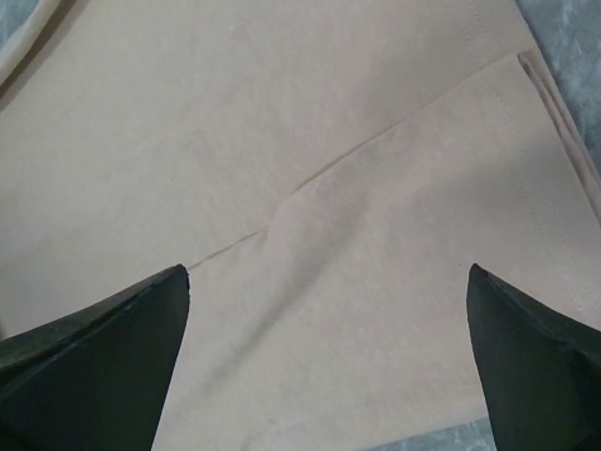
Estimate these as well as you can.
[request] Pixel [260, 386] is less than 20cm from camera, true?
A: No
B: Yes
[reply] A
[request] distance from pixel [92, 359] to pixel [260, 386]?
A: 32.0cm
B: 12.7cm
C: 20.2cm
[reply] C
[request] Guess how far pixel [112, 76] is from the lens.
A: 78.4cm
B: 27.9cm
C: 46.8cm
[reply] B
